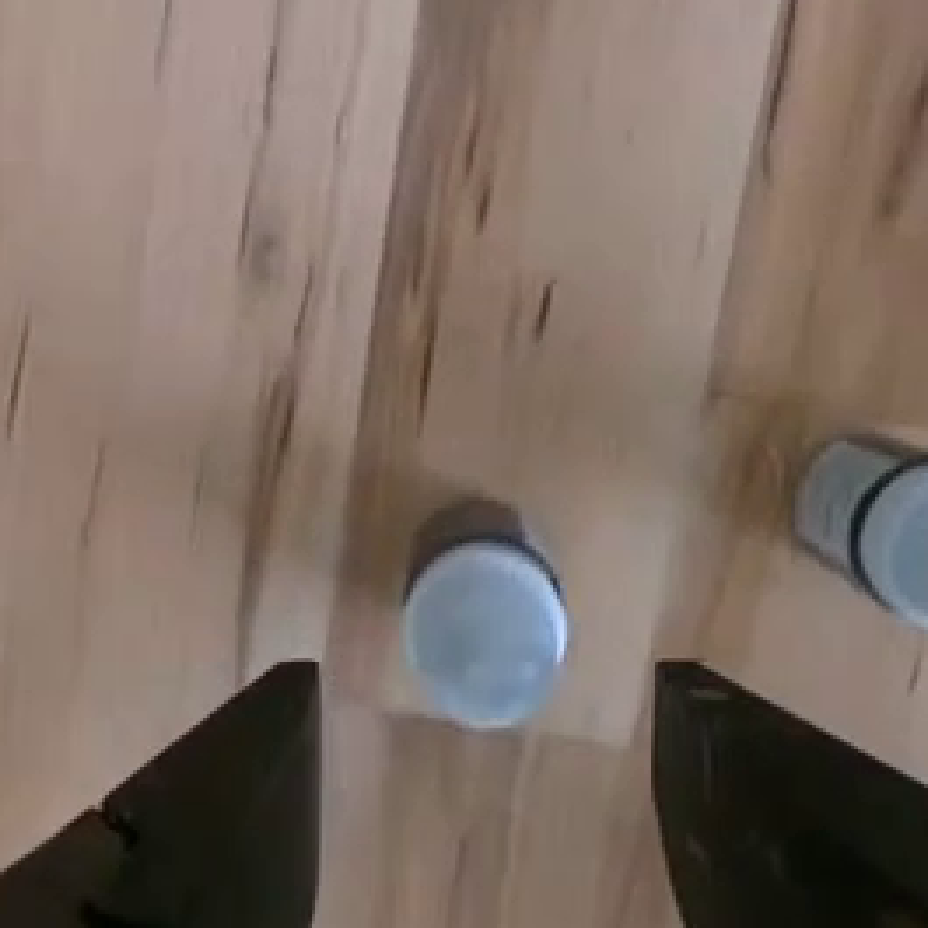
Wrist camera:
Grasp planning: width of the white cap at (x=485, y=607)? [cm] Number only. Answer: 1.7
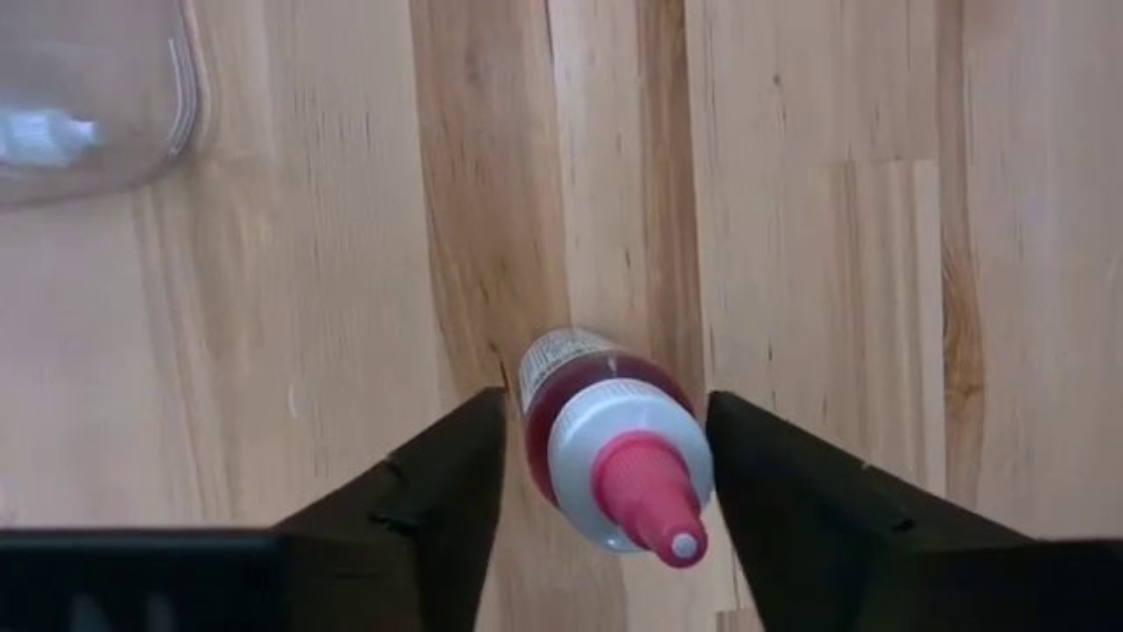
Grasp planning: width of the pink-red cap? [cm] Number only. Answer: 1.3
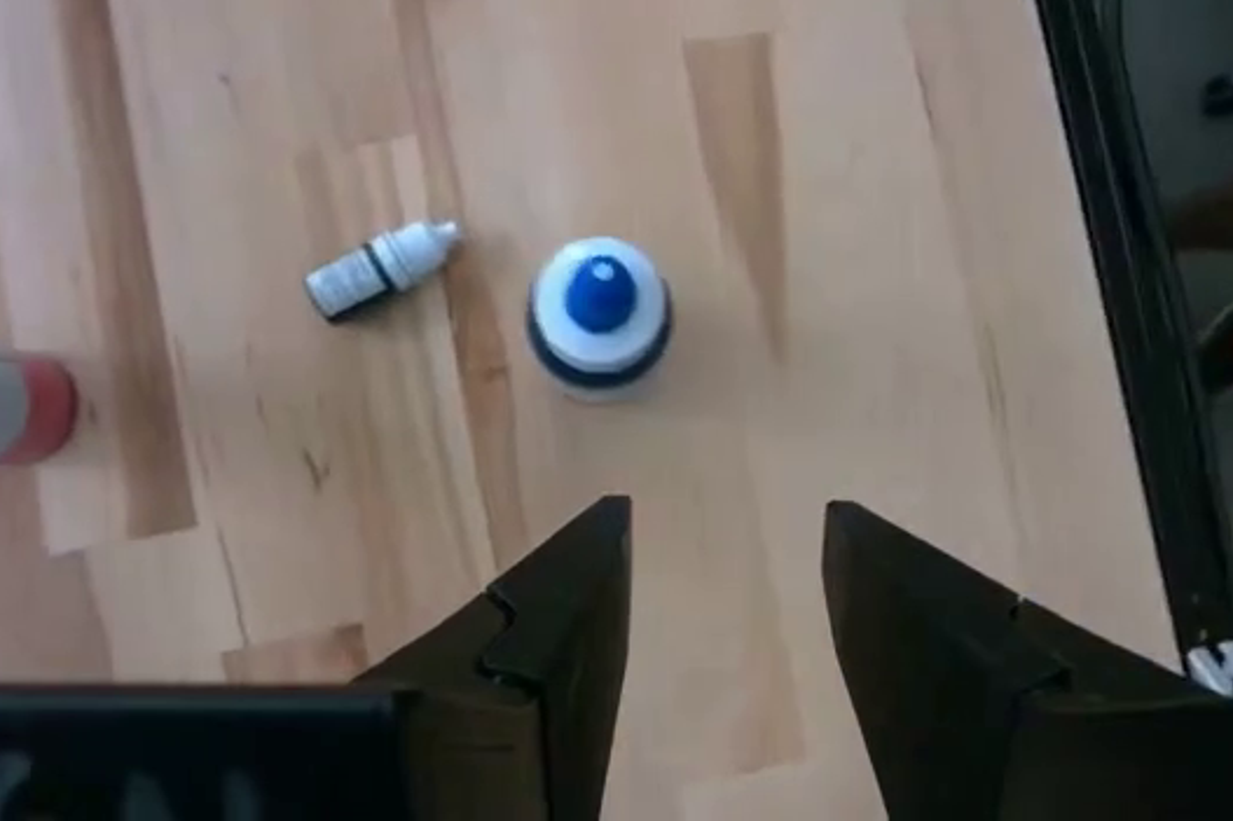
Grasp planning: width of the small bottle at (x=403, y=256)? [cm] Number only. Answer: 1.8
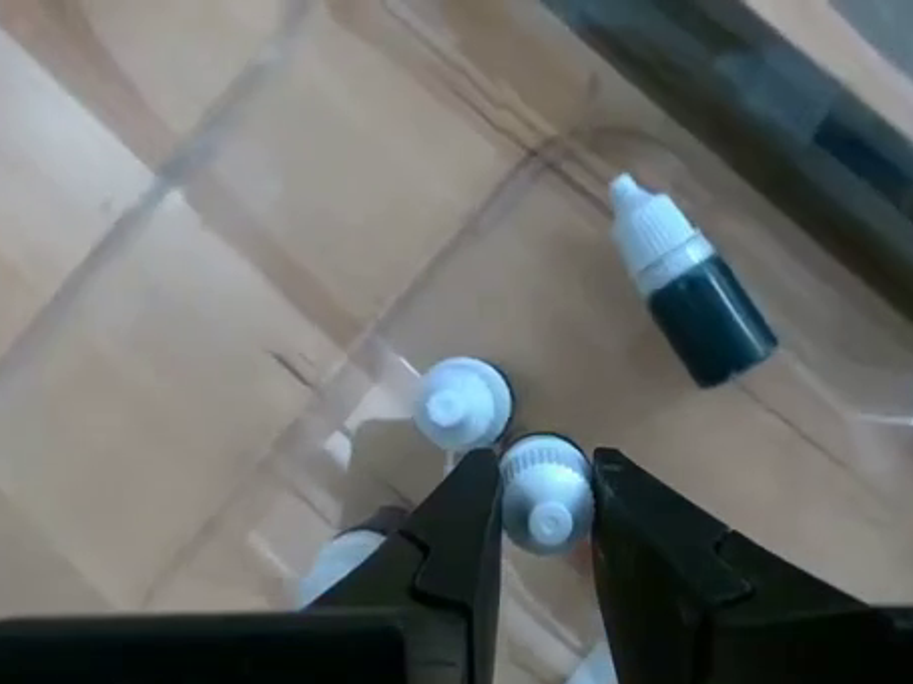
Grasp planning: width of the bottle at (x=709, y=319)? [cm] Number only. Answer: 1.7
